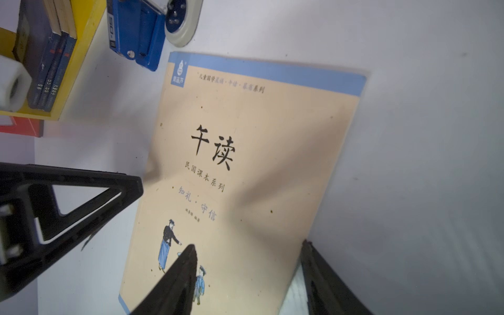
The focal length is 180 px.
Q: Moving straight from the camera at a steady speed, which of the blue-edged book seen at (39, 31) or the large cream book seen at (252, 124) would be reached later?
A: the blue-edged book
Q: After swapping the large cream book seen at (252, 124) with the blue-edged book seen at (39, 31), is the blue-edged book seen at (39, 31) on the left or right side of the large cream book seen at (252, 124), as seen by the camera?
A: right
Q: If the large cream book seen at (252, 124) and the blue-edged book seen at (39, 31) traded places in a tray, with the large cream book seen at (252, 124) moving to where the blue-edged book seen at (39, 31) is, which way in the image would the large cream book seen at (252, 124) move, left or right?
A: left
